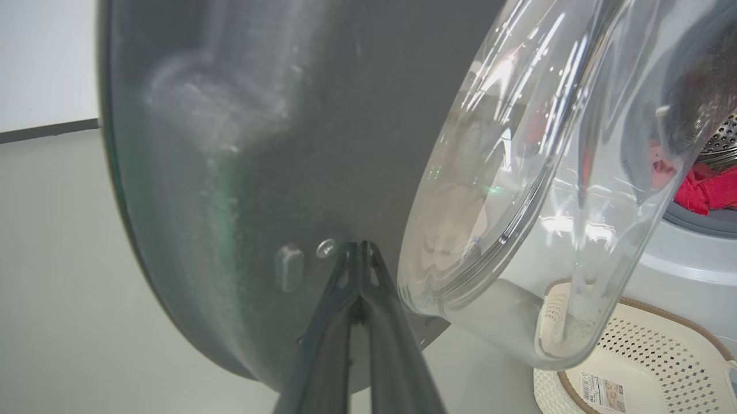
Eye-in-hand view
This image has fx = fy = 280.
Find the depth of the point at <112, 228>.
In this image, the depth of the point at <112, 228> is roughly 68.3 cm.
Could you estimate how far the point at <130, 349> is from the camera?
Seen from the camera, the point at <130, 349> lies at a depth of 47.2 cm.
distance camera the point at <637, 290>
Along the camera's viewing axis, the point at <637, 290> is 44.5 cm out.
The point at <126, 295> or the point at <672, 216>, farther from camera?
When the point at <126, 295> and the point at <672, 216> are compared by camera distance, the farther is the point at <126, 295>.
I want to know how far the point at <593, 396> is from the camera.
The camera sees the point at <593, 396> at a depth of 44.5 cm.
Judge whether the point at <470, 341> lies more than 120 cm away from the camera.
no
